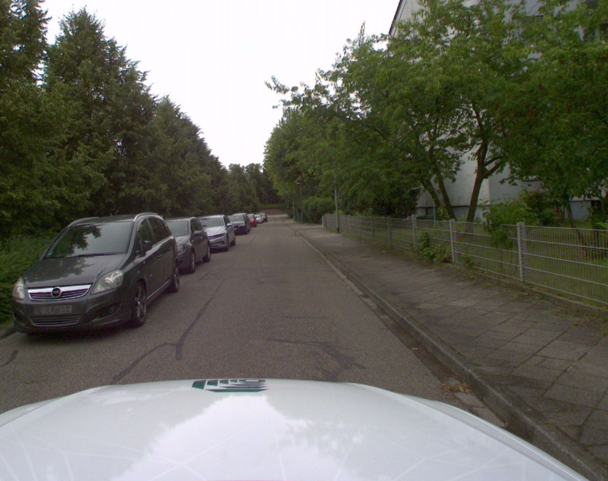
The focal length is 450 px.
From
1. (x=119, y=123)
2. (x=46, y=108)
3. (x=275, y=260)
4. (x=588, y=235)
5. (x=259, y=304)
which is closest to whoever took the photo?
(x=588, y=235)

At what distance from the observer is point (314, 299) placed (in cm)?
786

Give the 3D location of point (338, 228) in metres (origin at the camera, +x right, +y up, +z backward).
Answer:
(1.63, 0.69, -25.46)

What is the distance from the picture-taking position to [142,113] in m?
17.9

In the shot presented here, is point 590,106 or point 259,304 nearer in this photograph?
point 259,304

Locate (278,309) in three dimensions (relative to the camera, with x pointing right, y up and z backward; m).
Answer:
(-0.45, -1.04, -7.00)

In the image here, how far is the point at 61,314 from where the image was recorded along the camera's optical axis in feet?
17.0

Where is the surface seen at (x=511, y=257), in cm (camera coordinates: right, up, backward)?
(309, -23, -772)

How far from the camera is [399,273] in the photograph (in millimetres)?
9772

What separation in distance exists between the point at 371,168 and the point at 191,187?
1038 cm

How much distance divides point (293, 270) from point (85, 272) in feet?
21.1

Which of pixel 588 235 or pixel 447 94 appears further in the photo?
pixel 447 94

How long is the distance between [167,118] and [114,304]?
1134 inches

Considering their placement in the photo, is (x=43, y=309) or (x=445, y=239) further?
(x=445, y=239)

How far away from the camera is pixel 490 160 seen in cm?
1474

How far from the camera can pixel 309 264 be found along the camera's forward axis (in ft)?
40.9

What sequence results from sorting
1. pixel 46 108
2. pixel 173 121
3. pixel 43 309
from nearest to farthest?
pixel 43 309
pixel 46 108
pixel 173 121

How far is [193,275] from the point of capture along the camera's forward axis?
10.9m

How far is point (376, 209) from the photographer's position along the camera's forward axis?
2330 centimetres

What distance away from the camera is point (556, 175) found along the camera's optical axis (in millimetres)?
9400

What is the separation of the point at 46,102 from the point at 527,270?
9.43 m

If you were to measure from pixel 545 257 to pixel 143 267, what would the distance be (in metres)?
5.57

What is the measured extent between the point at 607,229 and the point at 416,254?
21.2 ft
